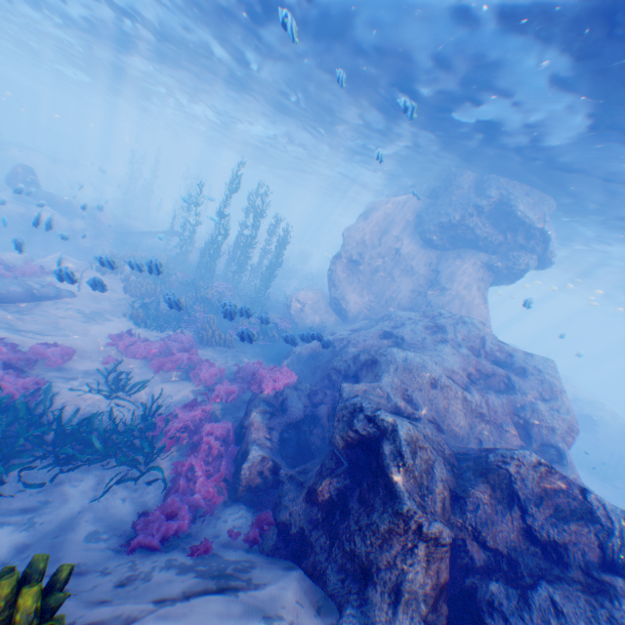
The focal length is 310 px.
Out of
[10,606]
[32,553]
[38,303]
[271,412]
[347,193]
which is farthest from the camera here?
[347,193]

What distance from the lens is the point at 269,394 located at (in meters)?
8.85

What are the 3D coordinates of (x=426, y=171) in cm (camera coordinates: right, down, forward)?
(732, -907, 2009)

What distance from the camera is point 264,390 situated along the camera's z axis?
8.95m

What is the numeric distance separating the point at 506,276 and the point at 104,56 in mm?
31973

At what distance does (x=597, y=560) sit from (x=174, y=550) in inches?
254

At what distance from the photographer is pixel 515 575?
4.59 m

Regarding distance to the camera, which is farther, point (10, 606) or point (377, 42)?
point (377, 42)

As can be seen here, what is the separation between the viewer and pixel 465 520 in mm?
5180

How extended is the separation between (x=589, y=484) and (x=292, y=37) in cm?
2688

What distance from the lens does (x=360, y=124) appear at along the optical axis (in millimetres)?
17016

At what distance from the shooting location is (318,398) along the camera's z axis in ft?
31.0

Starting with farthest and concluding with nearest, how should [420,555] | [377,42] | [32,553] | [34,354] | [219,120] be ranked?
[219,120]
[377,42]
[34,354]
[32,553]
[420,555]

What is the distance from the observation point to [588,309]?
184 feet

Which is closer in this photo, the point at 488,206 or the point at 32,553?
the point at 32,553

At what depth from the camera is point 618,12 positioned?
253 inches

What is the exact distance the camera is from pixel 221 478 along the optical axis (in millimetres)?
7301

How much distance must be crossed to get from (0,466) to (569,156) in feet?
62.6

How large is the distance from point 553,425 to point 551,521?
534cm

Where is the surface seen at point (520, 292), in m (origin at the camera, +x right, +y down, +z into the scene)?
(51.59, -4.98, 77.69)

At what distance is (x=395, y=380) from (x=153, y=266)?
840 centimetres

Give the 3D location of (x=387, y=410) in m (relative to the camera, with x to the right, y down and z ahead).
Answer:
(1.65, 2.17, 6.91)

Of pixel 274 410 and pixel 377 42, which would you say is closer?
pixel 274 410
